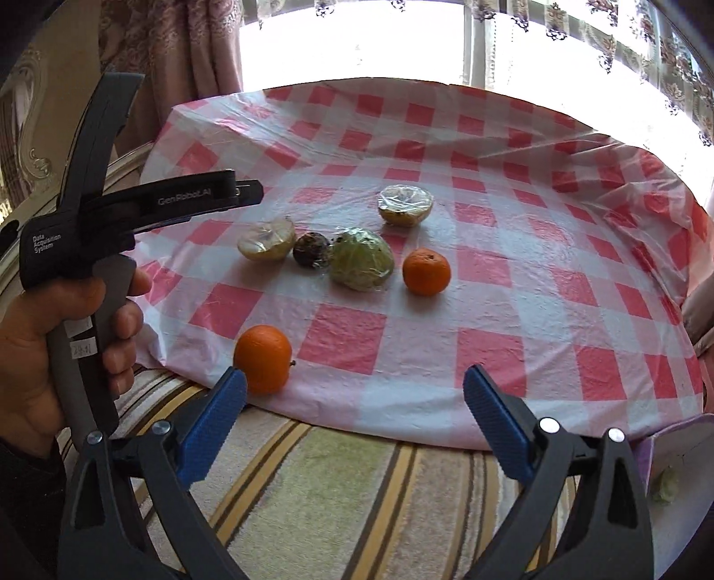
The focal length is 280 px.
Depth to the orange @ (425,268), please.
212 millimetres
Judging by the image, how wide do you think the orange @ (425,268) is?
41 millimetres
